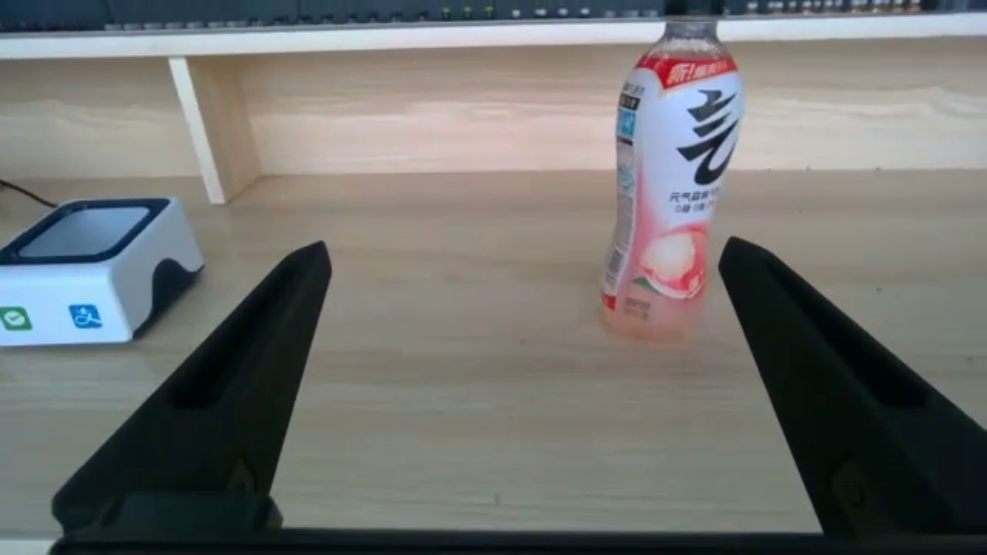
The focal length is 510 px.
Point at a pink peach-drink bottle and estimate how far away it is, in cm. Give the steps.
Location: (668, 176)
Endpoints: (617, 167), (720, 187)
Apparent size = √((720 - 617)² + (187 - 167)²) = 105 px
Real size ≈ 5.8 cm
Distance from the camera = focal length × real size / apparent size = 510 × 5.8 / 105 = 28.2 cm
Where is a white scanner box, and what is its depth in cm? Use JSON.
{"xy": [90, 270], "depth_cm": 32.0}
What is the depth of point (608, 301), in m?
0.339
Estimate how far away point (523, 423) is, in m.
0.288
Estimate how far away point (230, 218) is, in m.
0.540
